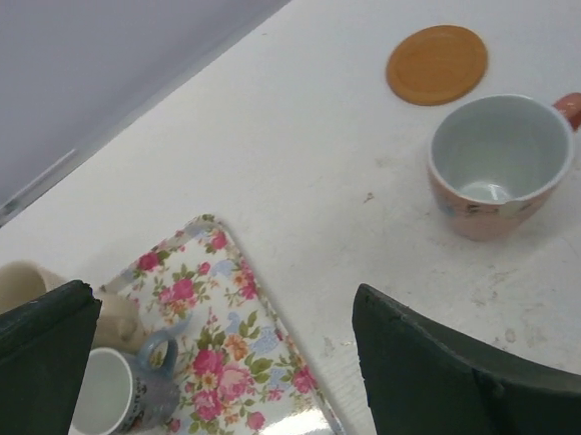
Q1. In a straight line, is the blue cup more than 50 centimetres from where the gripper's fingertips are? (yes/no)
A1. no

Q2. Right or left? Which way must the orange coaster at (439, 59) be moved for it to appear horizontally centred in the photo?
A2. left

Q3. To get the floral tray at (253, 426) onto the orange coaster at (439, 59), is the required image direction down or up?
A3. up

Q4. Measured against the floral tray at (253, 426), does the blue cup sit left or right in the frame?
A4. left

